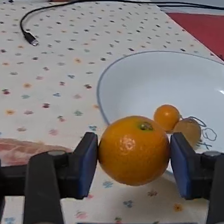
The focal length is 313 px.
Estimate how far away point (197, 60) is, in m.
0.37
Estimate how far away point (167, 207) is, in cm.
22.4
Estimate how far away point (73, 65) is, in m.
0.37
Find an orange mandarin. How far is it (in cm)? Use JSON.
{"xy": [134, 149], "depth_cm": 13.8}
